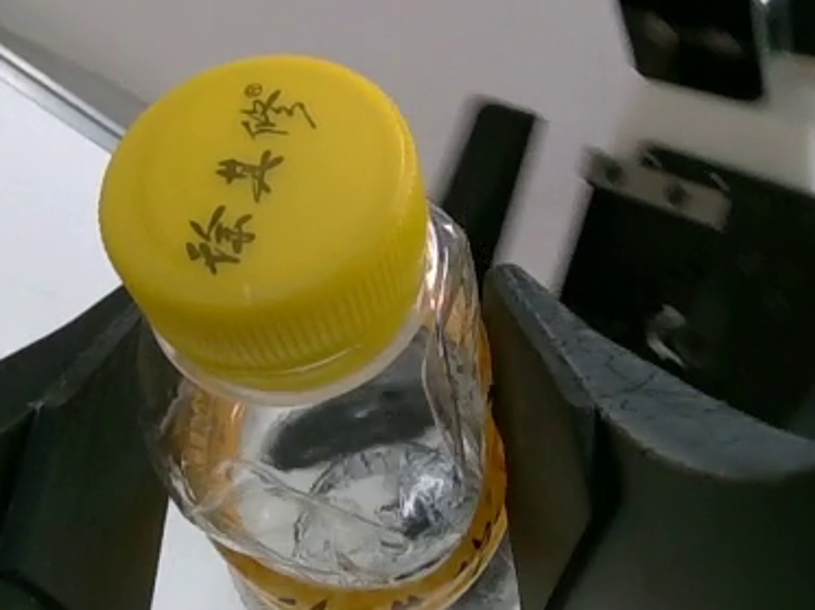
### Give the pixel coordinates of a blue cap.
no blue cap in view

### Where in the image can you see a yellow cap?
column 267, row 206

